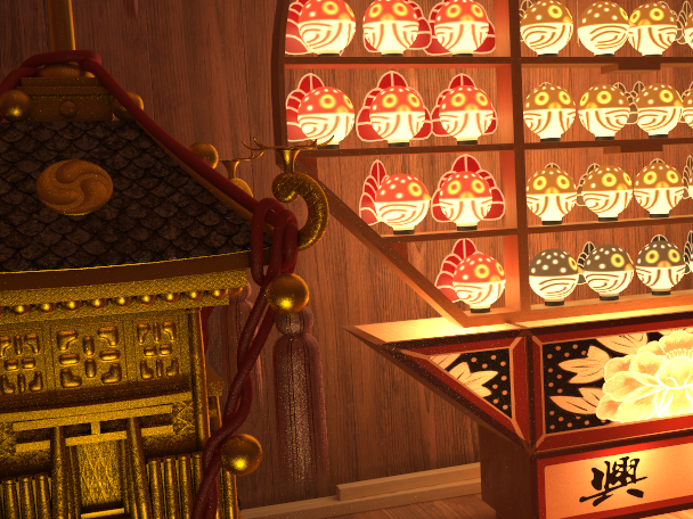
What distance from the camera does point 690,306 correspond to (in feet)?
9.76

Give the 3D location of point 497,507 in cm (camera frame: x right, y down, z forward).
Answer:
(42, 69, 275)

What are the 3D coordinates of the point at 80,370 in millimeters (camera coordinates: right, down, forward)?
(-344, 145, 1362)

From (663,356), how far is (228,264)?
5.40 ft

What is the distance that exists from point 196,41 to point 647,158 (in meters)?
1.54

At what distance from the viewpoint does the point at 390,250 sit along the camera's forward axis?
8.25ft

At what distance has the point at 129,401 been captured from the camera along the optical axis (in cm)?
135

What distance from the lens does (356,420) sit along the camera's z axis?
10.4 feet

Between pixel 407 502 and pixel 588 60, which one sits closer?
pixel 588 60

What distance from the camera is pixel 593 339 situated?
99.7 inches

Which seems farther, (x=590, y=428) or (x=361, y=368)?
(x=361, y=368)

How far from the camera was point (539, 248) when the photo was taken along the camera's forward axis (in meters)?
3.30

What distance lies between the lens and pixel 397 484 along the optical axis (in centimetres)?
311

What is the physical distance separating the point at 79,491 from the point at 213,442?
0.70 ft

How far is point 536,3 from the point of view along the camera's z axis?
2.61 m

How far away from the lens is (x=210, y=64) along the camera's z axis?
3.00 meters

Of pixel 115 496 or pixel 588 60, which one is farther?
pixel 588 60

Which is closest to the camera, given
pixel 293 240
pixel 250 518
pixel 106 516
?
pixel 293 240

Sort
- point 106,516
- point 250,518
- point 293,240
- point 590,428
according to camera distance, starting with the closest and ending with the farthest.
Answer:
point 293,240 → point 106,516 → point 590,428 → point 250,518

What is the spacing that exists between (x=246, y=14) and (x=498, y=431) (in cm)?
143

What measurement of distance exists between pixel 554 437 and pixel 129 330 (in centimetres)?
145

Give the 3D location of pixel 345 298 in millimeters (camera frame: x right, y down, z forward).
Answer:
(0, 122, 3144)

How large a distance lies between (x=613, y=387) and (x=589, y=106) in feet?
2.46
